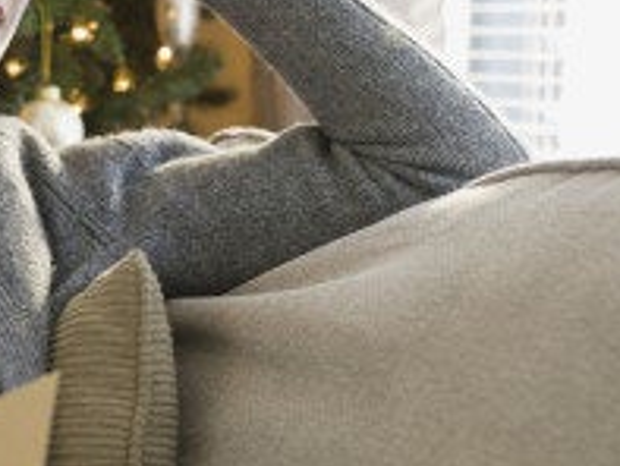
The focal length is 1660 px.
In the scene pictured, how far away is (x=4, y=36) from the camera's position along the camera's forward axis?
1306mm

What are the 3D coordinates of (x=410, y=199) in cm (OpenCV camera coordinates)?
(8, -3, 137)

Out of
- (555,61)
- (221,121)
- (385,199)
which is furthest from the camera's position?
(221,121)

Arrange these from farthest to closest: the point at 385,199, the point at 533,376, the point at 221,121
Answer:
the point at 221,121, the point at 385,199, the point at 533,376

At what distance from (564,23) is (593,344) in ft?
5.71

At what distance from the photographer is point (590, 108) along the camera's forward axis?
2563 mm

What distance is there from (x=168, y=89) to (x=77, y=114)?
0.28 meters

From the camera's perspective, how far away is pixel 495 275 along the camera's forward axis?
1006mm

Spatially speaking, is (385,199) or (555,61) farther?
(555,61)

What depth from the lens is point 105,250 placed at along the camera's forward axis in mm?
1274

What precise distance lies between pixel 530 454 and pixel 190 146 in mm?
622

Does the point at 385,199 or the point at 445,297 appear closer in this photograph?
the point at 445,297

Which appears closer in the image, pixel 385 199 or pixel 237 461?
pixel 237 461

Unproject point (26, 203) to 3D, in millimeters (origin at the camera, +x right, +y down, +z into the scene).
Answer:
(-221, -23, 1284)

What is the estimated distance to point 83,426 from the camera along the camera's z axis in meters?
1.06

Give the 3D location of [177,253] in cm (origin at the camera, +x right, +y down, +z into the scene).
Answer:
(-10, 2, 129)

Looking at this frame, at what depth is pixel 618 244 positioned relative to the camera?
3.20 feet

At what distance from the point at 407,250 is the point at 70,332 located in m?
0.24

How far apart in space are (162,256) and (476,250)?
12.8 inches

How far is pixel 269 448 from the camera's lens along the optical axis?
102 centimetres

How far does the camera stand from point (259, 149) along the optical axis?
1.37m

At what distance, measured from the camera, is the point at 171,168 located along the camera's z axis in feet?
4.43

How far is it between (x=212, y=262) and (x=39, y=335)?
17 cm
